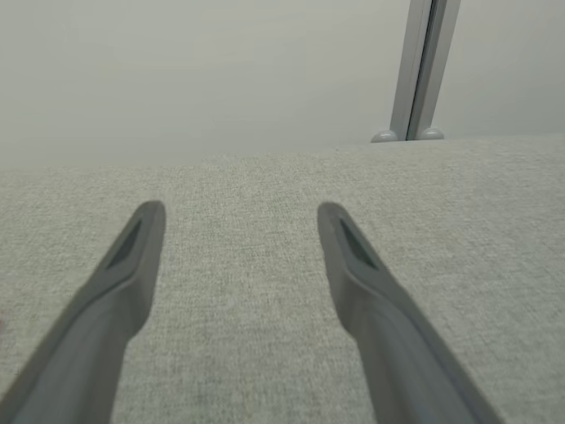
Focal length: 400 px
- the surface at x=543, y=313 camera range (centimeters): 15.5
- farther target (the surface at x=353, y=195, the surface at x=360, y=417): surface at x=353, y=195
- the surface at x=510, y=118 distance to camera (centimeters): 62.2
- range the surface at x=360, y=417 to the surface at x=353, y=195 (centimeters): 13.0
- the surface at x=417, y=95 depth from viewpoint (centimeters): 59.3
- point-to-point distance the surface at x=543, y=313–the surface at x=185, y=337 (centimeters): 13.2
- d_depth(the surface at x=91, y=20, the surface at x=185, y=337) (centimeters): 31.9
